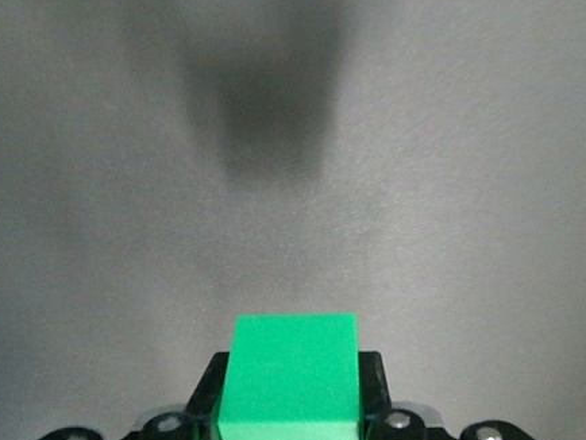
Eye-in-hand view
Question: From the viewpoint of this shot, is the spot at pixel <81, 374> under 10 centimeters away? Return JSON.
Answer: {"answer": false}

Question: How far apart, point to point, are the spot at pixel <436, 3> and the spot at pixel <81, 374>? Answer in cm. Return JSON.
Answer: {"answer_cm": 24.3}

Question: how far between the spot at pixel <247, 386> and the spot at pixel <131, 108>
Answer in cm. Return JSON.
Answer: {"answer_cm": 10.7}

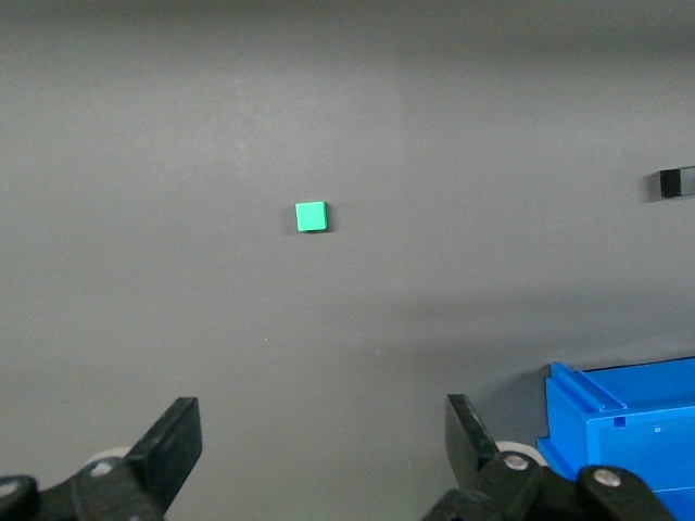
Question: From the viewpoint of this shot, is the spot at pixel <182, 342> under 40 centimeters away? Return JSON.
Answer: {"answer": false}

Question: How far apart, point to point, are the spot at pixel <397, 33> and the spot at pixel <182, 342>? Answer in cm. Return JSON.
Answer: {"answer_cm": 50.9}

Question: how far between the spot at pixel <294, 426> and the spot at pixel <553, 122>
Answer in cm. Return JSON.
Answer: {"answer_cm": 55.2}

